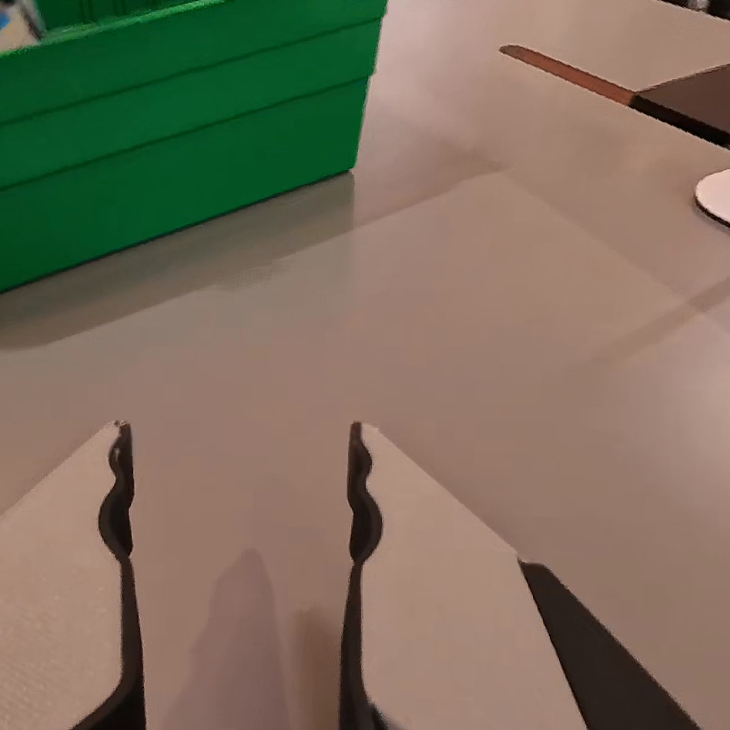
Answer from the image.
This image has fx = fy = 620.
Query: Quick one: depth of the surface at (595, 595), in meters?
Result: That's 0.202 m.
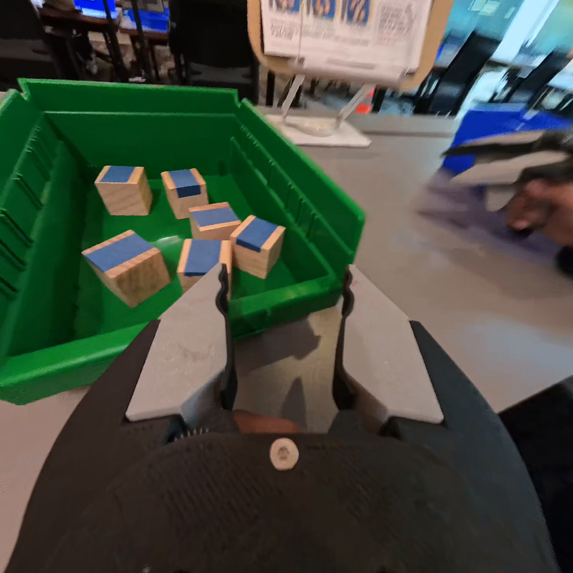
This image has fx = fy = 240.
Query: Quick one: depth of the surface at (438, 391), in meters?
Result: That's 0.066 m.
